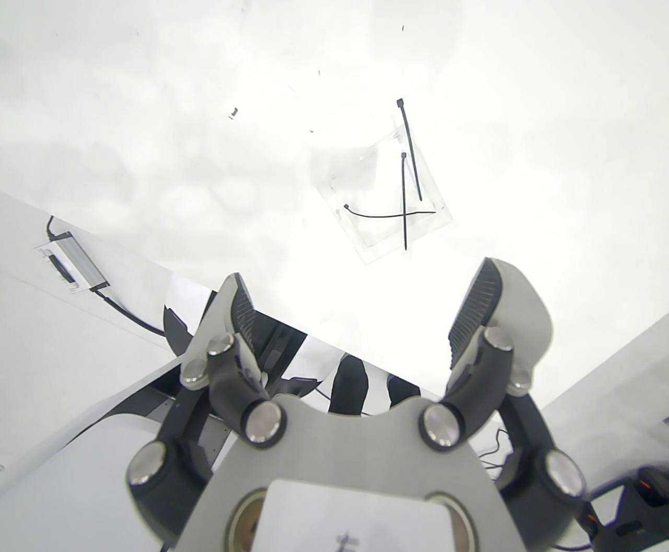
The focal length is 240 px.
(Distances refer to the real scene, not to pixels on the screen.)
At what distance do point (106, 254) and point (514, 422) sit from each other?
1604mm

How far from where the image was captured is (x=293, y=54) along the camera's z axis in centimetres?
20.7

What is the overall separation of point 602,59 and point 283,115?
0.28m

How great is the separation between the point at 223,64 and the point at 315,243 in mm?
187

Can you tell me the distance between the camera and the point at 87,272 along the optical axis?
1106 mm

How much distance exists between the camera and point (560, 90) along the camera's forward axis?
0.20 m

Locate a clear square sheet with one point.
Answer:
(366,172)

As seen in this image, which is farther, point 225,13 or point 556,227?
point 556,227

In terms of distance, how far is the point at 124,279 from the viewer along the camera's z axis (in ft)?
3.78

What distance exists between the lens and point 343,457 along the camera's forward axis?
2.14 inches

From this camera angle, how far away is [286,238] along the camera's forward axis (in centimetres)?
27.4

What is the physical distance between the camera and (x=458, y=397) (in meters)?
0.06

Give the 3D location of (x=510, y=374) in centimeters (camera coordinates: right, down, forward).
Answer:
(4.5, 3.3, 6.7)

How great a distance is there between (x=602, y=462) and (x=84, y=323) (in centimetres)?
309.2

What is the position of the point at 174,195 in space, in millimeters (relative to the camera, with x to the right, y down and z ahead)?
(-205, -71, 265)

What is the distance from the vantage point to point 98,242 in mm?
1087

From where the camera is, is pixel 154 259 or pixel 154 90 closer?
pixel 154 90

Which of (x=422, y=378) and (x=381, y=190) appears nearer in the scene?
(x=381, y=190)
